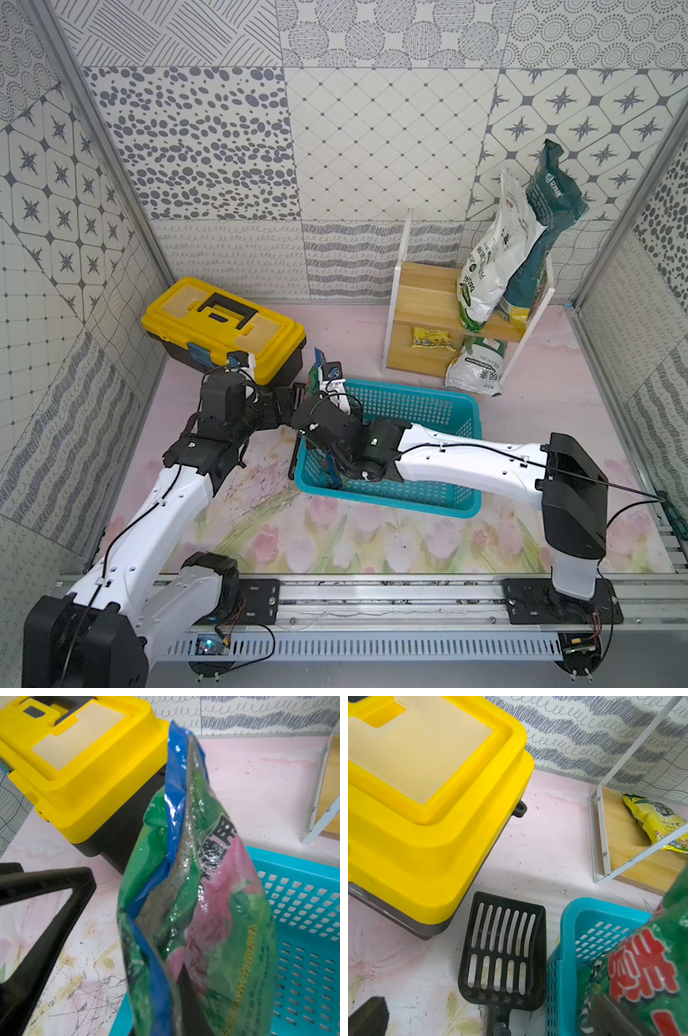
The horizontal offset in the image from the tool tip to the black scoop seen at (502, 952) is 15 millimetres to the right.
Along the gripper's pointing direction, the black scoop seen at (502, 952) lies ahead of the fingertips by 144 millimetres.
